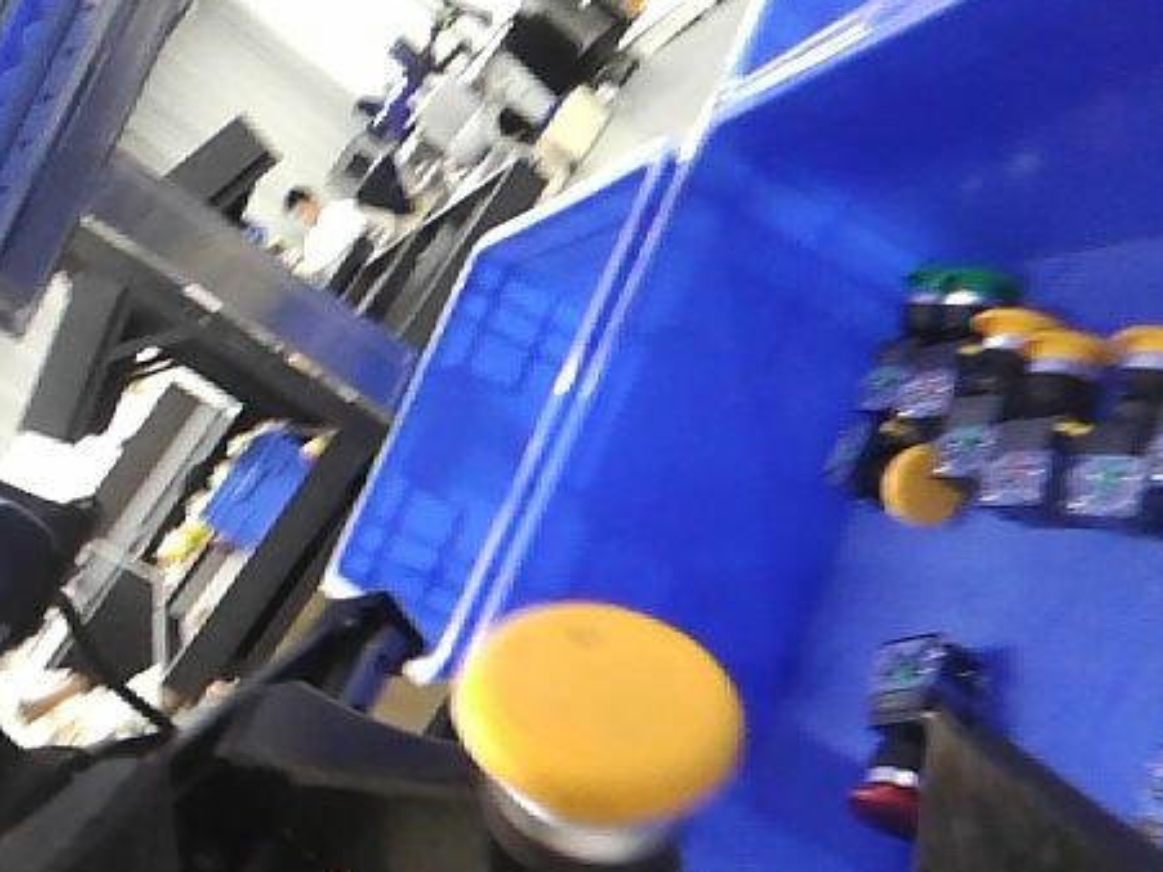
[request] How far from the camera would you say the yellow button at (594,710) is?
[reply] Roughly 16.7 centimeters
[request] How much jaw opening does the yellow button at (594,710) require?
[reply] Roughly 3.8 centimeters
